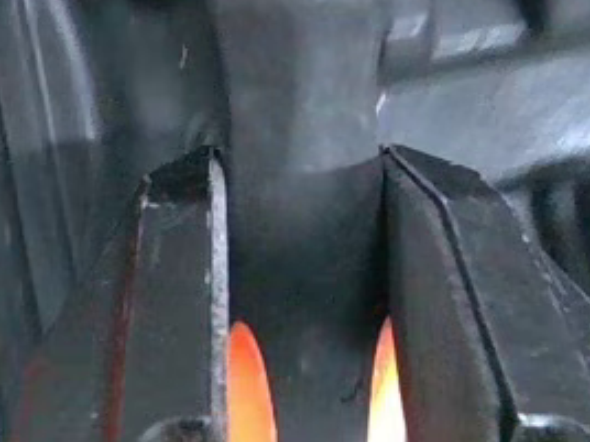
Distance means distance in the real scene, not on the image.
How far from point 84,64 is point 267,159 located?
0.03 metres

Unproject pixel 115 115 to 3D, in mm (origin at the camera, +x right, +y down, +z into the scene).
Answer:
(-22, -13, 104)

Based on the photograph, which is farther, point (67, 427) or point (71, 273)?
point (71, 273)

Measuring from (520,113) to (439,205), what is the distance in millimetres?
25

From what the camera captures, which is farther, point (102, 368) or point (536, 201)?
point (536, 201)

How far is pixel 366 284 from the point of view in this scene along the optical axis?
0.11 m

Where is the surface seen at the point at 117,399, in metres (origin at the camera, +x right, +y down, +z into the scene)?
(-0.014, 0.014, 0.069)

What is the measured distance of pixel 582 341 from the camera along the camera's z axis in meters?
0.07

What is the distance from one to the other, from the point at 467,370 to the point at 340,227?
0.121 feet

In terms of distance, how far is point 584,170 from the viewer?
11.7 cm

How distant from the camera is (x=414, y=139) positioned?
0.361ft

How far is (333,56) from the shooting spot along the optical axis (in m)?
0.10

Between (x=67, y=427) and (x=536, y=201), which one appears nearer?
(x=67, y=427)

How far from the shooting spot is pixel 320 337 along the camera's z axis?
0.10m

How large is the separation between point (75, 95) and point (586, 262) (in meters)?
0.07

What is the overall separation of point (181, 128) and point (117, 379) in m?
0.04

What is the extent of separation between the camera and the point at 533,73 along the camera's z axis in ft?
0.39

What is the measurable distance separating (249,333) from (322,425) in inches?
0.53

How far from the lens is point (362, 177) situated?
0.11m

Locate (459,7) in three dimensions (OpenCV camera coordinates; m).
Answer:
(0.021, -0.028, 0.112)

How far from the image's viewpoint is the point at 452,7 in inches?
4.39
